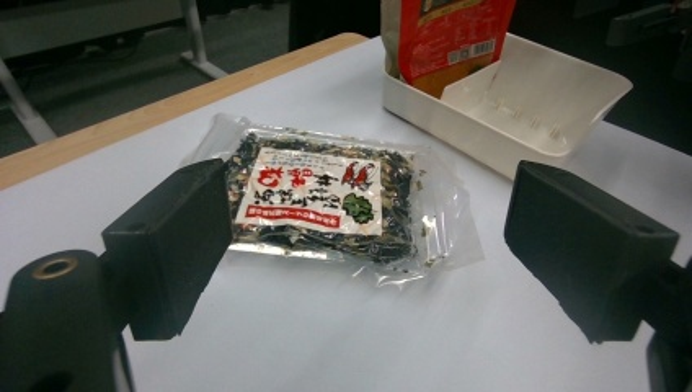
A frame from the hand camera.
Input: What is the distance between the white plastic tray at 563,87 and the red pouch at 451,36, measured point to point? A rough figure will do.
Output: 147 millimetres
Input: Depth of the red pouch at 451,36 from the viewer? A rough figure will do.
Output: 383 millimetres
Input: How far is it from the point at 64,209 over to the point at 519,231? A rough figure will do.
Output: 344 millimetres
